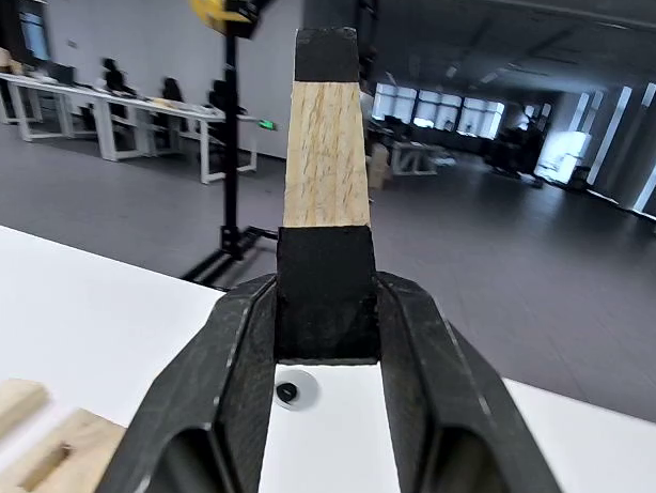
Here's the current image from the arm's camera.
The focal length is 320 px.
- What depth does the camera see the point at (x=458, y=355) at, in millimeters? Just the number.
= 59
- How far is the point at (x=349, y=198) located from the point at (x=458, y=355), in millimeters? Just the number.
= 65
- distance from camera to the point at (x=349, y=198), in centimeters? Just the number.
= 11.1
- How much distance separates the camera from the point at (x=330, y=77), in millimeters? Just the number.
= 137
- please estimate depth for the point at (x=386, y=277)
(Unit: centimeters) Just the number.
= 9.0
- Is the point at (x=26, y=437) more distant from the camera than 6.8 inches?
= Yes.
